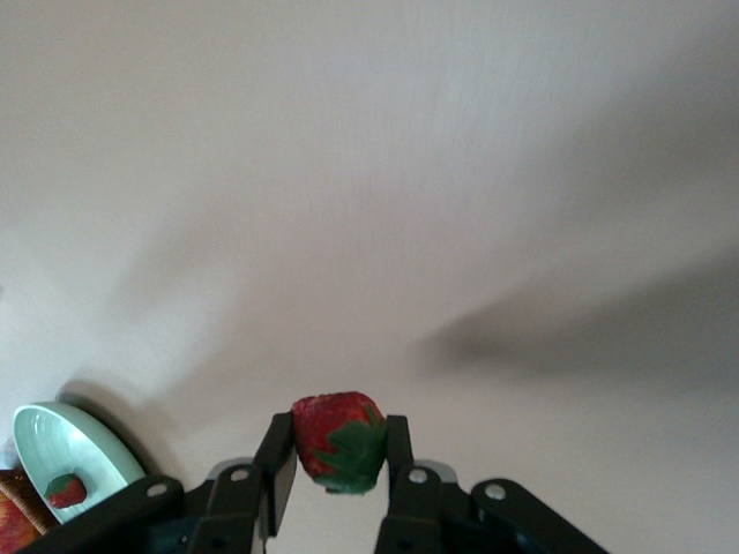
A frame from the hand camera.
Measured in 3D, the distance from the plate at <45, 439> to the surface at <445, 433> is 45 cm.
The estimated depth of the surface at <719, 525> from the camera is 19 cm.
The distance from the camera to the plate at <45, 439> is 46 cm.
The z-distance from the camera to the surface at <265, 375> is 29 cm.
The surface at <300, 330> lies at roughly 26 cm from the camera.
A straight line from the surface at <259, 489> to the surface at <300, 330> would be 15 cm long.
